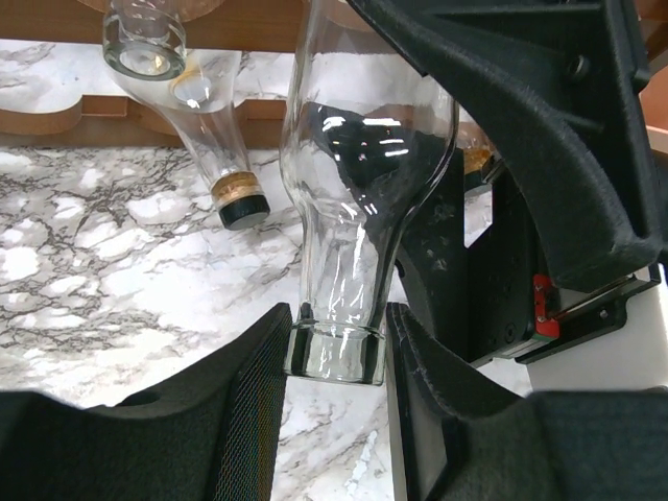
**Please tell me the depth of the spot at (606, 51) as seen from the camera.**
Maybe 10.8 cm.

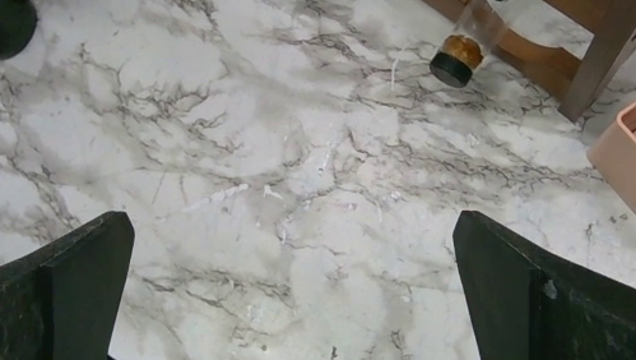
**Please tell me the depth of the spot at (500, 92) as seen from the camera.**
Maybe 40.4 cm.

